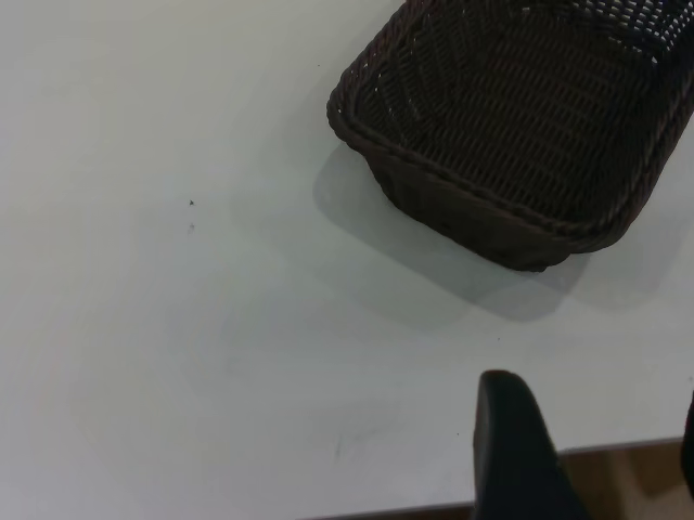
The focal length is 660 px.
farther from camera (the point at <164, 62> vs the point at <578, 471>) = point at <164, 62>
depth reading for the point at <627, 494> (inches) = 16.2
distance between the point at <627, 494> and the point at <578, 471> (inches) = 1.2
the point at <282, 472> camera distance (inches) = 16.2
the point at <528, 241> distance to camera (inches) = 15.2
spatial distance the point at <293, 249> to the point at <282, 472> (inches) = 6.2
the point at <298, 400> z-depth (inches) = 17.0
